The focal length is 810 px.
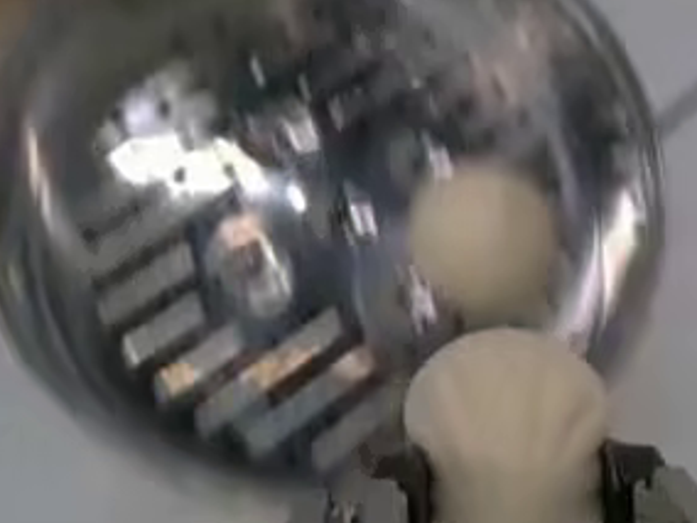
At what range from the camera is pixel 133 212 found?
41.5cm

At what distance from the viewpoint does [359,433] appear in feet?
1.267

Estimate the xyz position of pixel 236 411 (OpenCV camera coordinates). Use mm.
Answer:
(-50, 70, 389)

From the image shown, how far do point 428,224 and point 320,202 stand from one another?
6.1 cm

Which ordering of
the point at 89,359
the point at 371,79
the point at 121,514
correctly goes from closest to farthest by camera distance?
the point at 89,359, the point at 371,79, the point at 121,514

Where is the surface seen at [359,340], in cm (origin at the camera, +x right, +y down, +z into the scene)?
(0.7, 3.9, 40.1)

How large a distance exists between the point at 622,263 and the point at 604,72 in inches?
3.89

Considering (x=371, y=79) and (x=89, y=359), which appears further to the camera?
(x=371, y=79)

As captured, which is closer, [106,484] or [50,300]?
[50,300]

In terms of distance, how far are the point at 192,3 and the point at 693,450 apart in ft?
1.451

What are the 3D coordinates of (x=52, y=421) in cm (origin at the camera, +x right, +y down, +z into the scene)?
(-18.0, 9.9, 53.2)

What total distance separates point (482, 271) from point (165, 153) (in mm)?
171

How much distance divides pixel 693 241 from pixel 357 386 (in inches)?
13.48

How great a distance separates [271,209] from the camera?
0.420 metres

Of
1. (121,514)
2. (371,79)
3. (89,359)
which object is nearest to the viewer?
(89,359)

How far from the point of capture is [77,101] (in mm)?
415

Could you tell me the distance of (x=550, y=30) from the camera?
409 mm

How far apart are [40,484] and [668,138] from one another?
510 mm

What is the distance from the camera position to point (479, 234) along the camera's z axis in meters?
0.376

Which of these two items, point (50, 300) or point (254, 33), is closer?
point (50, 300)

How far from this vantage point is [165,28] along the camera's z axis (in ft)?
1.443

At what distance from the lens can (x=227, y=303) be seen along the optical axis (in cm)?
40.5

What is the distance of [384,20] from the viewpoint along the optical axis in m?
0.448
